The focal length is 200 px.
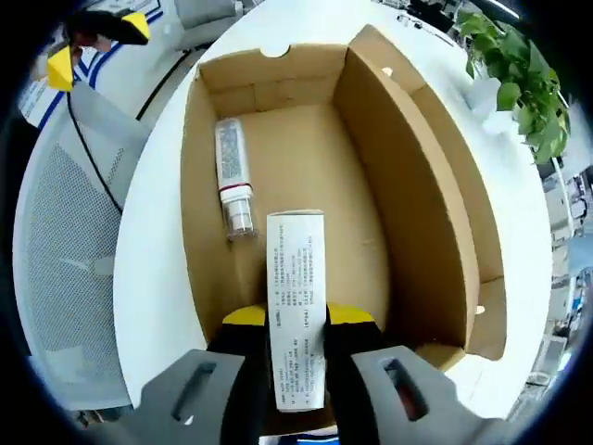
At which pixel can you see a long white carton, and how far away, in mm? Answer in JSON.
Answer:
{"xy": [298, 306], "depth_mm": 85}

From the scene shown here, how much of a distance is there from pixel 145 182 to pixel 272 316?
22.4 centimetres

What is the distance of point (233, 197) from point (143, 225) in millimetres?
128

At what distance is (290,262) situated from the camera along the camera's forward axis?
0.292ft

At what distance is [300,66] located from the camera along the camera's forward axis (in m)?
0.154

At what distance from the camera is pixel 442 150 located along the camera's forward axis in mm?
199

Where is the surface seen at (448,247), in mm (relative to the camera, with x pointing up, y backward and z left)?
(-19, -100, -100)

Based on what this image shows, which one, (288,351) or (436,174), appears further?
(436,174)

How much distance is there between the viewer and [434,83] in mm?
273

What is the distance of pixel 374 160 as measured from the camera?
171mm

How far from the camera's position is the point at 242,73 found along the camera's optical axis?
0.147 metres

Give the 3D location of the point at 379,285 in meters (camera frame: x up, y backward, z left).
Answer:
(-0.063, -0.167, -0.078)

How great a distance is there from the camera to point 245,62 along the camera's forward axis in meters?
0.135

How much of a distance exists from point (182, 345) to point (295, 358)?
0.149 metres

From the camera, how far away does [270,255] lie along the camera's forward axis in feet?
0.293

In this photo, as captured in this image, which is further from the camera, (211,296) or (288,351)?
(211,296)

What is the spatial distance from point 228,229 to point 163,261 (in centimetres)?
8.9

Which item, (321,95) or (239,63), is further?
(321,95)
